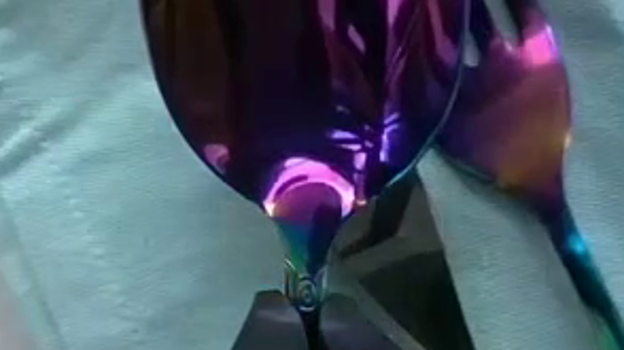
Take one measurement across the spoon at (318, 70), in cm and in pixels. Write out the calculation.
Actual size ≈ 4.3 cm
Edges: (153, 70), (457, 70)
Apparent size = 457 − 153 = 304 px
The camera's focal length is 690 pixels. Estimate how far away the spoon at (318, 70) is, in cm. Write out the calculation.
Distance from the camera = focal length × actual size / apparent size = 690 × 4.3 / 304 = 9.8 cm
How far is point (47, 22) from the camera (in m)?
0.122
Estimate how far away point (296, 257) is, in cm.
10.5
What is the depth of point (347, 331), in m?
0.091
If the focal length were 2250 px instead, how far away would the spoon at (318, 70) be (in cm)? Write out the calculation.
Distance from the camera = focal length × actual size / apparent size = 2250 × 4.3 / 304 = 31.8 cm
